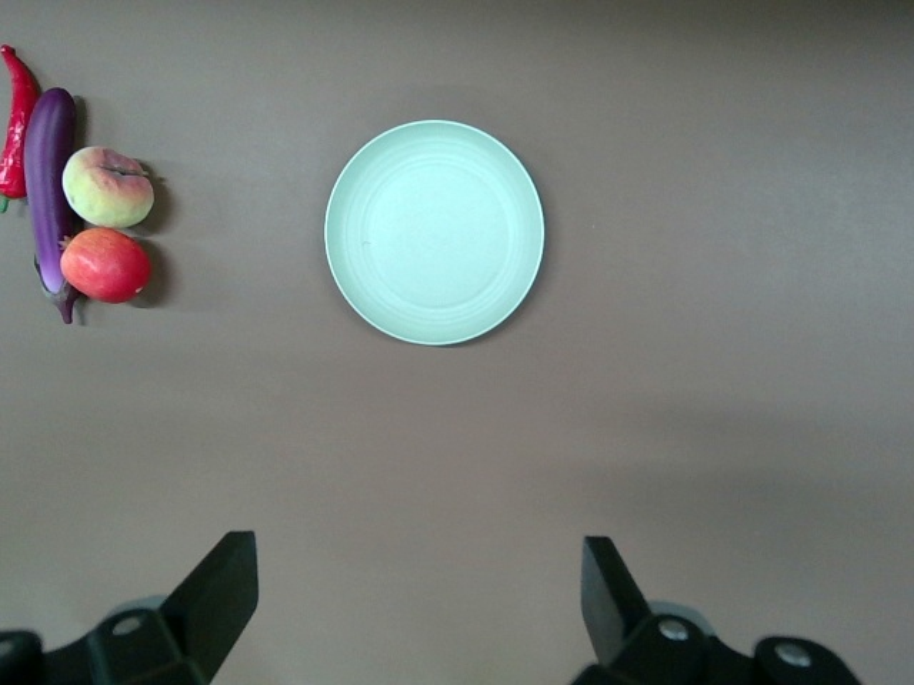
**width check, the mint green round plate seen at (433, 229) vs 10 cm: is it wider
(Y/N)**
Y

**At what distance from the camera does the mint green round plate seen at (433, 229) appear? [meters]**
0.586 m

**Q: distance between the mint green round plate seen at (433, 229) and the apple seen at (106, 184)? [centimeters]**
32.9 cm

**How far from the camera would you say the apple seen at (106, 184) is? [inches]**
21.5 in

